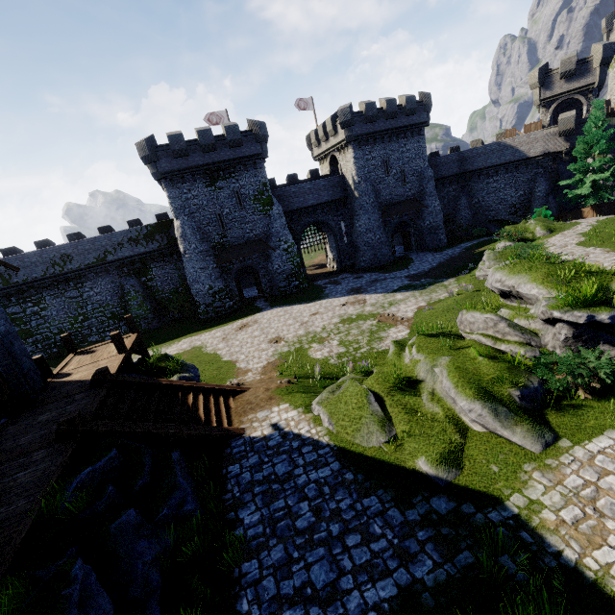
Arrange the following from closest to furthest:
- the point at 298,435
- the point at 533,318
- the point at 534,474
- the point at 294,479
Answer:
the point at 534,474
the point at 294,479
the point at 298,435
the point at 533,318

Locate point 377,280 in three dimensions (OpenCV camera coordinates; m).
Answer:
(7.01, -2.76, 30.95)

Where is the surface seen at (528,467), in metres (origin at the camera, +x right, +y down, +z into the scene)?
(4.76, 3.43, 6.60)

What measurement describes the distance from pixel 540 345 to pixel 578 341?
1.10 m

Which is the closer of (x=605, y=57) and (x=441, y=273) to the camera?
(x=441, y=273)

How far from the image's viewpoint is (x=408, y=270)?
31531mm

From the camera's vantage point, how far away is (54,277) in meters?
29.6

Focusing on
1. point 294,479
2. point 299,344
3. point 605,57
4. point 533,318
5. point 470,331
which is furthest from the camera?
point 605,57

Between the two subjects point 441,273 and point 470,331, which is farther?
point 441,273

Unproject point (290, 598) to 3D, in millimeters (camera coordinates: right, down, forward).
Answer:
(-299, 5170, 5469)

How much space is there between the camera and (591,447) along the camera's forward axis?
21.7 ft

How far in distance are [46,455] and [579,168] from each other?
42638 mm

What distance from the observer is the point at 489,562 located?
512 centimetres

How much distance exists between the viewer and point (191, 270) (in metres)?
30.3

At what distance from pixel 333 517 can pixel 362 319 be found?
15.7 m

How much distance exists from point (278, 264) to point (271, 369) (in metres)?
17.6

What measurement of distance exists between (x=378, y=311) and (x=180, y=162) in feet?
73.2

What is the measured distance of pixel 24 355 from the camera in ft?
37.0

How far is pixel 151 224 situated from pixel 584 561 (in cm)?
3543

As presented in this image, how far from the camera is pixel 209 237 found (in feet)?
101

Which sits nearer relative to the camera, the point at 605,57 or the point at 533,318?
the point at 533,318

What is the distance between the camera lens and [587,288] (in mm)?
8805

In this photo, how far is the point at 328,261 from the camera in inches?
1700
